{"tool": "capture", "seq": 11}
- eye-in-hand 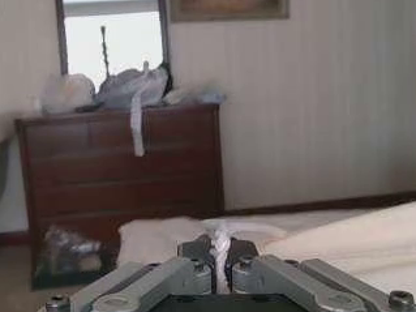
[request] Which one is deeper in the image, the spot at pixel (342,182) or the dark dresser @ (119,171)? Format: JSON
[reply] {"answer": "spot at pixel (342,182)"}
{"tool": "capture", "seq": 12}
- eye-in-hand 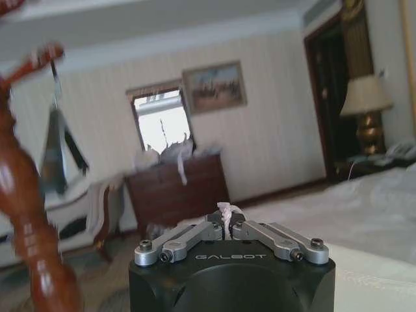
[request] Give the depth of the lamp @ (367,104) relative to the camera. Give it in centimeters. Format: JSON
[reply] {"answer_cm": 228}
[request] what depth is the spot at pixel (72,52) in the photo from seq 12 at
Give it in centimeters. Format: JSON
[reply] {"answer_cm": 323}
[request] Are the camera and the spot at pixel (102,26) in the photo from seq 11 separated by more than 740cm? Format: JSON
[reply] {"answer": false}
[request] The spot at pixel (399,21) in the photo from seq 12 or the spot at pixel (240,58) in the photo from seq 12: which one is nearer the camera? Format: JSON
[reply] {"answer": "spot at pixel (399,21) in the photo from seq 12"}
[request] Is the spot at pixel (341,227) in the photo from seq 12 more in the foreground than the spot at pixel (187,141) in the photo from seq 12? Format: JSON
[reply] {"answer": true}
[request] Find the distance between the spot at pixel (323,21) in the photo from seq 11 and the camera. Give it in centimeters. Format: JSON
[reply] {"answer_cm": 358}
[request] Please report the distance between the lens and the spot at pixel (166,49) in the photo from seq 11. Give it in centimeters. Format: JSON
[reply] {"answer_cm": 338}
